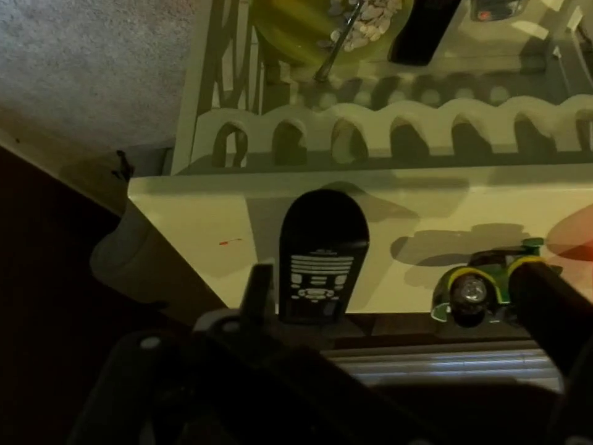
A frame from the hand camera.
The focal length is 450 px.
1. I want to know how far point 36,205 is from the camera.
about 221.0 cm
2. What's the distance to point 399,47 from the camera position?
about 56.7 cm
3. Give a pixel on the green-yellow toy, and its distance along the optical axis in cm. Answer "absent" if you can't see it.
479,287, 29.3 cm
